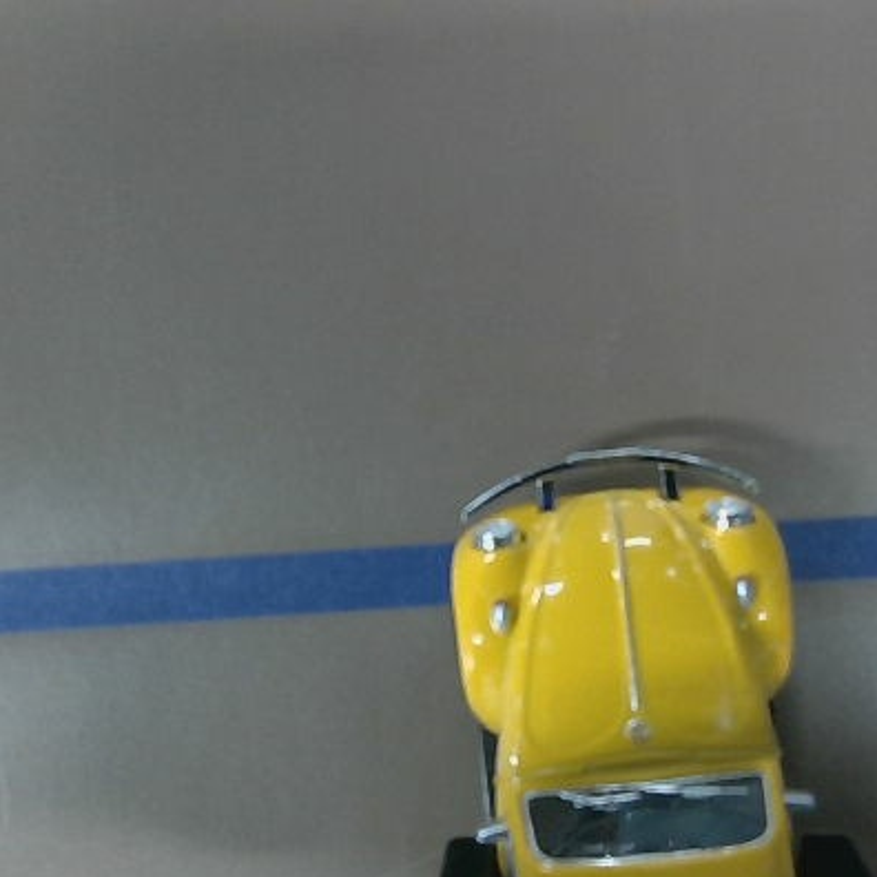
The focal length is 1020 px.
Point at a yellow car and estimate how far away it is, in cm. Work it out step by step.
Pixel: (621, 614)
Endpoints: (494, 765), (777, 751)
Apparent span = √((777 - 494)² + (765 - 751)²) = 283 px
Real span ≈ 3.6 cm
Distance from the camera = focal length × real span / apparent span = 1020 × 3.6 / 283 = 13.0 cm
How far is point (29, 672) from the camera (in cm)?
16.8
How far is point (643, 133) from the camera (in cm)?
16.2
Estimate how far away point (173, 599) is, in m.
0.168
